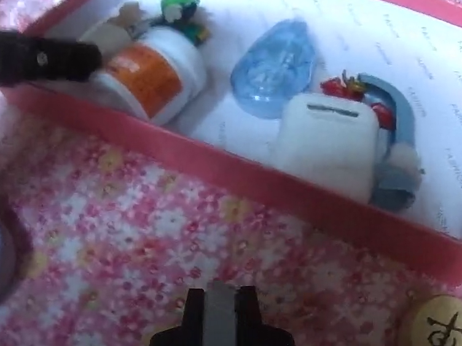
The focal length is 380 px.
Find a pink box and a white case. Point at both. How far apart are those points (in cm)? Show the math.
Pink box: pixel (450, 259), depth ≈ 11.2 cm
White case: pixel (327, 137), depth ≈ 14.4 cm
Gap in the image plane ≈ 5.8 cm
Depth gap = 14.4 − 11.2 = 3.2 cm
Straight-line distance = √(gap in the image plane² + depth gap²) = √(5.8² + 3.2²) = 6.6 cm
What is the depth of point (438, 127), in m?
0.166
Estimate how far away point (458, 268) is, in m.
0.114
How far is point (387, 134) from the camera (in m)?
0.149
